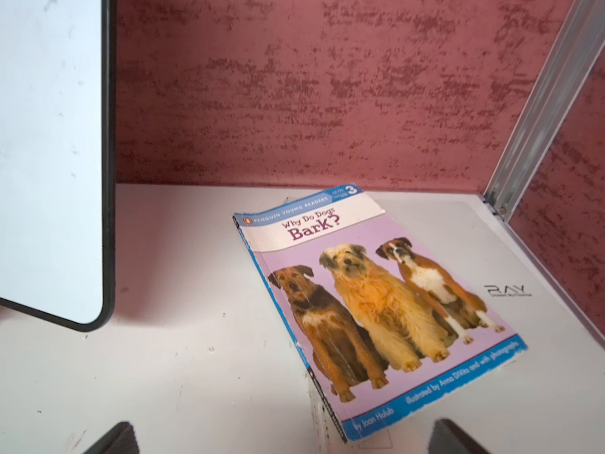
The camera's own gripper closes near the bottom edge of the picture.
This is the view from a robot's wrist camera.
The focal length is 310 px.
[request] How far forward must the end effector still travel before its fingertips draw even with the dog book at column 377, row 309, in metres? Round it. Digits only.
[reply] 0.14
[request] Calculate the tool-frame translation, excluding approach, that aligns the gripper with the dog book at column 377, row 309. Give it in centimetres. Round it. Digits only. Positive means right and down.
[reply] (8, 5)
